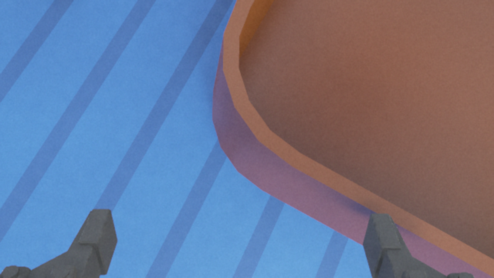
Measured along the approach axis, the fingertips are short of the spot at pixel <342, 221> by 30 mm.
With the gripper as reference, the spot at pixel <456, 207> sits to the right.
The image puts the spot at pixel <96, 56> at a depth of 227 mm.
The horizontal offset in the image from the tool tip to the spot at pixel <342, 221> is 46 mm to the right.
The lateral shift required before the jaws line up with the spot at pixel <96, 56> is 78 mm to the left.
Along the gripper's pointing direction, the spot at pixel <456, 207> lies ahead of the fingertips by 60 mm.
